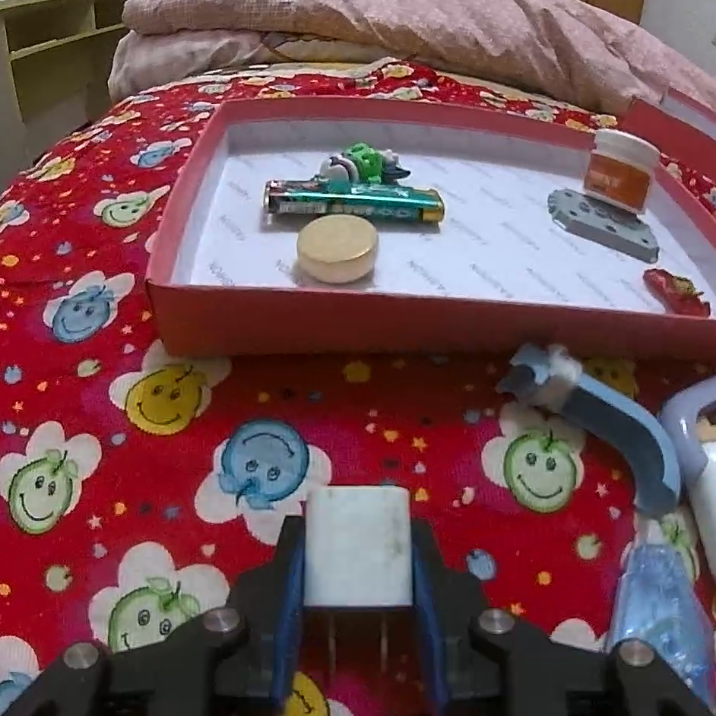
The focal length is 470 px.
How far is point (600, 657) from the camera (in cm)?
6.6
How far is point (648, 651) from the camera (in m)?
0.063
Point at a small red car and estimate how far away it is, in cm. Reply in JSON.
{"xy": [679, 289], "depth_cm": 17.5}
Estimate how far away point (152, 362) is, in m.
0.151
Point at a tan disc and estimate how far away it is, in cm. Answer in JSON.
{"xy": [337, 251], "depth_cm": 16.2}
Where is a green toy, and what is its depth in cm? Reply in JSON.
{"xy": [364, 163], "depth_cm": 19.9}
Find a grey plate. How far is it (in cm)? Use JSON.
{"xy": [603, 224], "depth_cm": 20.7}
